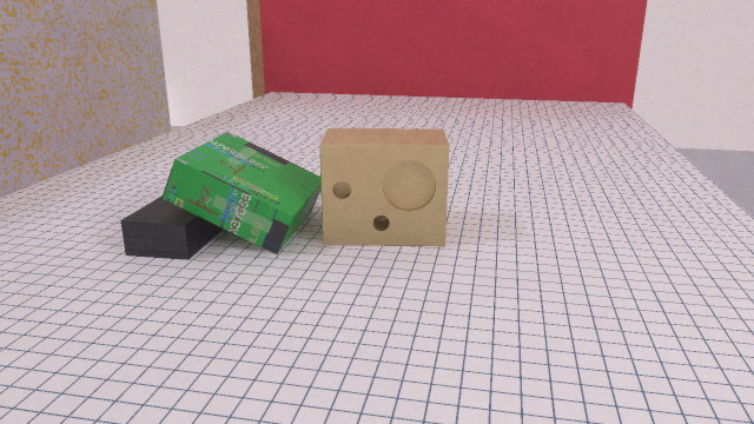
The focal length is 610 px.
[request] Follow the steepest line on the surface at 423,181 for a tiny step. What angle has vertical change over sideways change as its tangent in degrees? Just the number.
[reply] 90
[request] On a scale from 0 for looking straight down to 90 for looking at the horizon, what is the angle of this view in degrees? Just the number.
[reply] 71
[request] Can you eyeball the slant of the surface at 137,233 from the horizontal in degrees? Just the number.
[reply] 90
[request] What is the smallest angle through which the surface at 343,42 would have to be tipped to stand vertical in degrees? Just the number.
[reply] 0
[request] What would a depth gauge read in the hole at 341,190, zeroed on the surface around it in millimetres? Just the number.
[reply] 8
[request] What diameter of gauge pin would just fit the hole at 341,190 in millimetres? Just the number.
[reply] 11
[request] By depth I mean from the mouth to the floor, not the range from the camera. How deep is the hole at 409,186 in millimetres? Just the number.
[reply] 4
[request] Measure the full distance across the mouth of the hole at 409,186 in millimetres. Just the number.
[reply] 32
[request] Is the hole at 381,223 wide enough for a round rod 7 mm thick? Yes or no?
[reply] yes
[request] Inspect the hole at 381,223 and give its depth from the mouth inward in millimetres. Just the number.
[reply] 17
